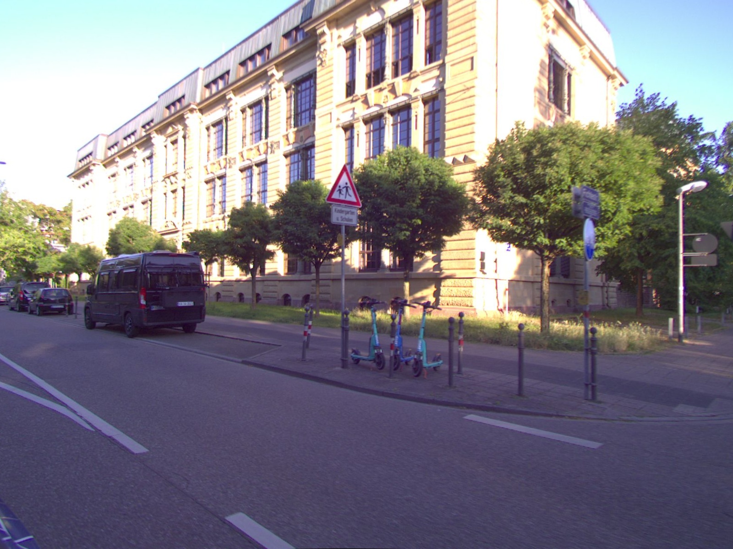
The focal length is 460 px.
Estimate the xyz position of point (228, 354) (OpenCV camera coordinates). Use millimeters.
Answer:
(-3438, 1935, 11225)

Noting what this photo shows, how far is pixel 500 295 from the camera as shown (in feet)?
69.4

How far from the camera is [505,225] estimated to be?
12.7m

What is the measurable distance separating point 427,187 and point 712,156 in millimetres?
16738

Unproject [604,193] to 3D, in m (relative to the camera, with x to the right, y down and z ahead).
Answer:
(6.04, -2.00, 11.88)

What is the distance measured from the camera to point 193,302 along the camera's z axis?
43.3ft

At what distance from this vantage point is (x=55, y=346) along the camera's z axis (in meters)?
12.4

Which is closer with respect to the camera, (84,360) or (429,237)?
(84,360)

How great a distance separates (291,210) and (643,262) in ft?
56.9

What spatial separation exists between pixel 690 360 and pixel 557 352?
10.0 ft

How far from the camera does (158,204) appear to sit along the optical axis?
43.5 meters

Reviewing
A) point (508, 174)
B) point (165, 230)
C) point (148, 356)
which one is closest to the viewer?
point (148, 356)

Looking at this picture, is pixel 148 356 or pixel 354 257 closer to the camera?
pixel 148 356

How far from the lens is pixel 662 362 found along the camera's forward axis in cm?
1070

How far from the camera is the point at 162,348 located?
12.3 m

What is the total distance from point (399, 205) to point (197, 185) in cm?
2910

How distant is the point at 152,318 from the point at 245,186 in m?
23.9

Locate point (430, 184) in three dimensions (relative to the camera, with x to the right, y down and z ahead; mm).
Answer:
(1894, -2615, 13705)

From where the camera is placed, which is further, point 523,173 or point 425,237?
point 425,237

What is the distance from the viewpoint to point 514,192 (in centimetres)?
1134

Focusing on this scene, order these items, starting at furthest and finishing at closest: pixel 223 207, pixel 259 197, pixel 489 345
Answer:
pixel 223 207
pixel 259 197
pixel 489 345

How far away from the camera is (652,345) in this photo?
1281cm

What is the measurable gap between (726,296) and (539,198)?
99.3 ft
